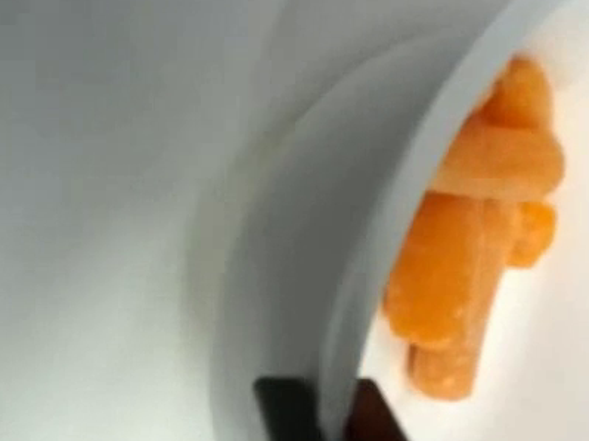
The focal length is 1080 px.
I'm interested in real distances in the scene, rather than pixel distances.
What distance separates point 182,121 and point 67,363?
5.3 centimetres

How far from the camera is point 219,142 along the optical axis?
0.689 feet

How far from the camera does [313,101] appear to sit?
0.738 feet

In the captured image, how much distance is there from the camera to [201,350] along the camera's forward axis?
0.239 metres

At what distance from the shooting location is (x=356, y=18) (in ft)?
0.738

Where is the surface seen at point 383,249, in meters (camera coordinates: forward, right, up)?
(0.162, 0.012, -0.005)

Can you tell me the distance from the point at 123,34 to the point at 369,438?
80mm

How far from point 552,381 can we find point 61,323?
4.75 inches

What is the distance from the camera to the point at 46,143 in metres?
0.182

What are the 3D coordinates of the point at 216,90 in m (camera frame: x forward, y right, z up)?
(0.204, -0.015, 0.024)

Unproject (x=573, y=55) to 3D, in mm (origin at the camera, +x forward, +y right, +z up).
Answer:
(219, 51, 30)

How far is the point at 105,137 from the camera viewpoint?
0.190 m

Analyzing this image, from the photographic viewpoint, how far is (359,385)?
6.48 inches

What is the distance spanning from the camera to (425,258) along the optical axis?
0.735 ft

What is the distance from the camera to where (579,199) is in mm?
247
